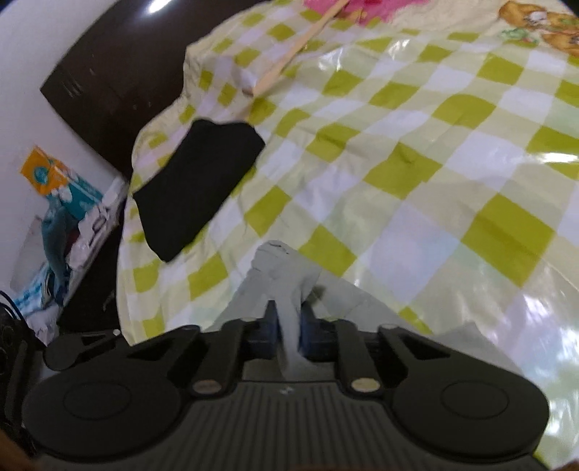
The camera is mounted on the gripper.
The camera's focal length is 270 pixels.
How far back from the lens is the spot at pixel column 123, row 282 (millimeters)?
It's 391 millimeters away.
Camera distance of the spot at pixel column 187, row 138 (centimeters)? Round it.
Somewhere near 46 centimeters.
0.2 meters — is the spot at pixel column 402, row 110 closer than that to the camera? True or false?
false
